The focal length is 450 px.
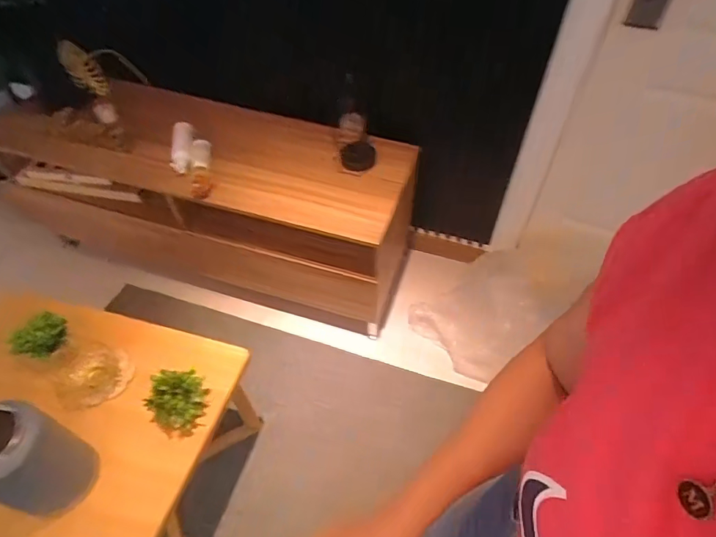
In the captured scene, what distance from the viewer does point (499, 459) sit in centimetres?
39.0

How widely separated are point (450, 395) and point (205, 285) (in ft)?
2.853

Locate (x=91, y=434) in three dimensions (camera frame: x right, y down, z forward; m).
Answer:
(-0.494, 0.310, 0.883)

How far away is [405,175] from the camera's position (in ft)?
3.988

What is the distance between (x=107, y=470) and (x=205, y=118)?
2.921 feet

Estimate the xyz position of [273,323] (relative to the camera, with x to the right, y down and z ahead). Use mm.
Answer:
(-270, 177, 1489)

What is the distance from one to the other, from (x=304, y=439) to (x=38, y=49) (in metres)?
1.276

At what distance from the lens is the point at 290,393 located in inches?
51.22

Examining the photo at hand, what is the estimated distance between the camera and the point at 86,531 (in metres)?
0.793

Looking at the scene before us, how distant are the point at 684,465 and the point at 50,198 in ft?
5.390

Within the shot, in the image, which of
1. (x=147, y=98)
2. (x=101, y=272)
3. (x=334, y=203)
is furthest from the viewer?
(x=101, y=272)

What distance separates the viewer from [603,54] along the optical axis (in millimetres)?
914

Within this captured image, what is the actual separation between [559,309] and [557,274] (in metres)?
0.099

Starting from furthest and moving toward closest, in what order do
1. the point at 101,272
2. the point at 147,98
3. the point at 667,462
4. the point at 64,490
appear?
the point at 101,272 → the point at 147,98 → the point at 64,490 → the point at 667,462

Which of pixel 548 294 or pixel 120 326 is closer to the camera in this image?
pixel 120 326

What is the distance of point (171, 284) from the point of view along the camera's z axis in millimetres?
1658

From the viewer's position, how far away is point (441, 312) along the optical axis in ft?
4.567

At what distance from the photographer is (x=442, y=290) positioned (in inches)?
54.98

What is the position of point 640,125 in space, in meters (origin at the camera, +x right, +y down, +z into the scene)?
(0.698, -0.354, 1.066)

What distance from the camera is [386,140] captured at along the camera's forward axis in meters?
1.218

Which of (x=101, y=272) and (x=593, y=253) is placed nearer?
(x=593, y=253)

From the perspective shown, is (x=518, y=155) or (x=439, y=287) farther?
(x=439, y=287)

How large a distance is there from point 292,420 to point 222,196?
63.7cm
